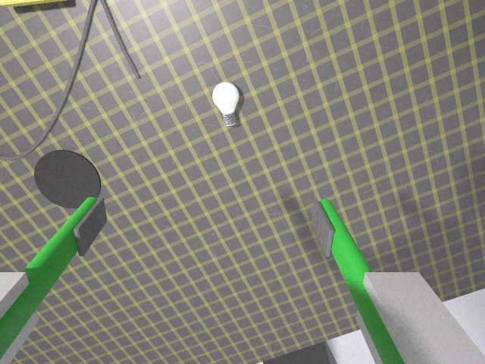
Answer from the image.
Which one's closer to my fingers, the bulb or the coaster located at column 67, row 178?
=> bulb
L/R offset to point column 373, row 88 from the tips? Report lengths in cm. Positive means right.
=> +20.1
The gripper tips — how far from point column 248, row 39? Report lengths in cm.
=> 32.5
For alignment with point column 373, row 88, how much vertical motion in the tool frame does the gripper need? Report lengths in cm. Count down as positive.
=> -1.2
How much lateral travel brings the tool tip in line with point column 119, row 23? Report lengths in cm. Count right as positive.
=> -12.6
